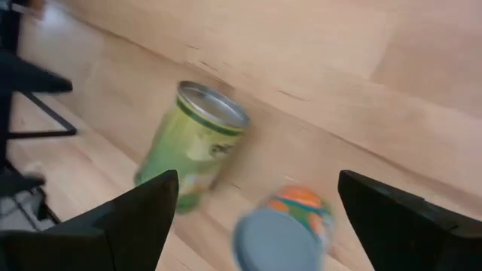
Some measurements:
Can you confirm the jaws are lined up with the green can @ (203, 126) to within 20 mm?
no
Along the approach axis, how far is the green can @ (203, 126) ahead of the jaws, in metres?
0.072 m
